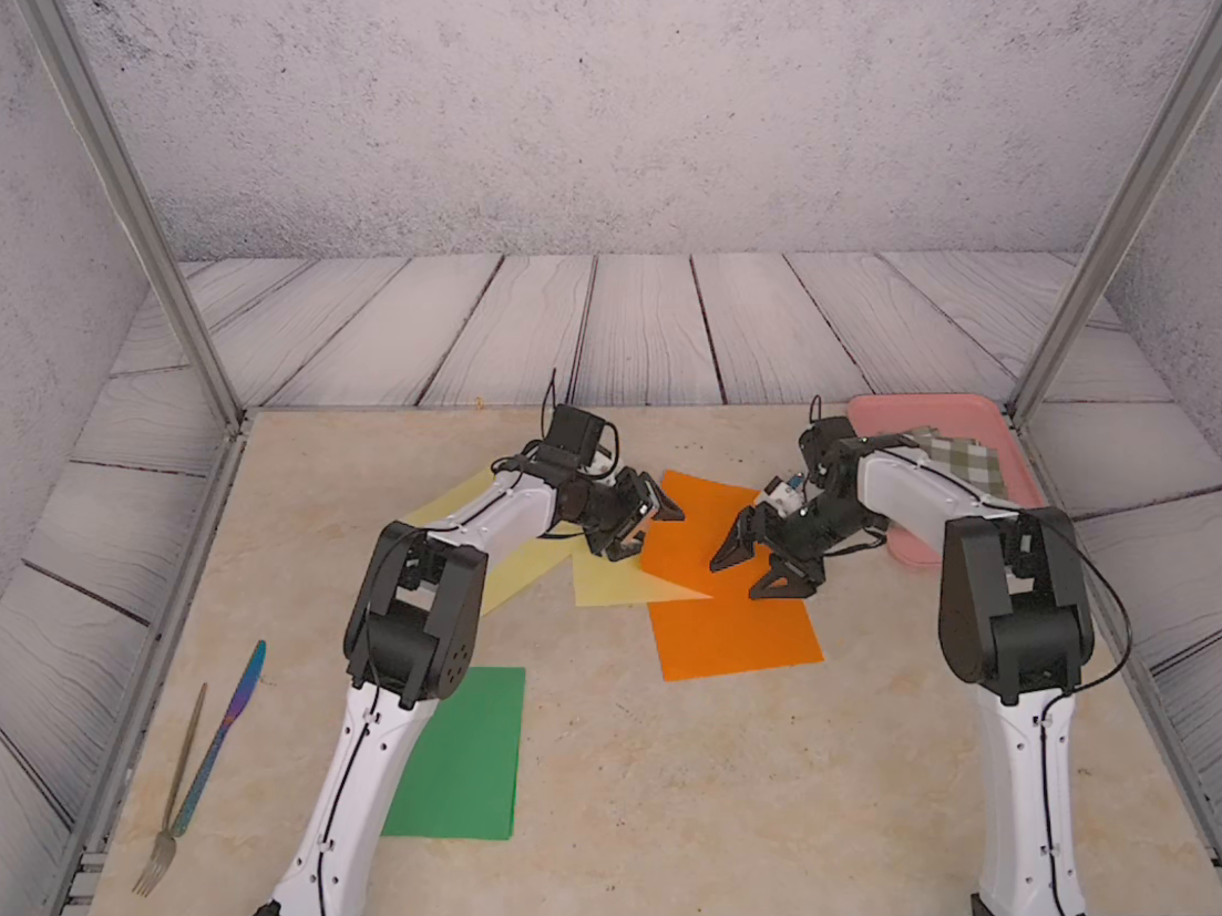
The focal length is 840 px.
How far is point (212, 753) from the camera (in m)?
0.904
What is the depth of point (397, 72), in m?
0.905
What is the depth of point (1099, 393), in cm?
110.6
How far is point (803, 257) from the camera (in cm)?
108.8
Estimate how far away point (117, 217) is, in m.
0.987
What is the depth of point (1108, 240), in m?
1.034
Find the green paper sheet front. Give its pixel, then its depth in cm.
(469, 731), 70.8 cm
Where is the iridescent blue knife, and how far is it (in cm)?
(248, 682), 96.2 cm
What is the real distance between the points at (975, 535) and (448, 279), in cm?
74.1
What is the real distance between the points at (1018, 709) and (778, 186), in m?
0.657
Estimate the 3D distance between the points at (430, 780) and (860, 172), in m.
0.822
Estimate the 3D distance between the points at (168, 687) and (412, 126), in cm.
70.1
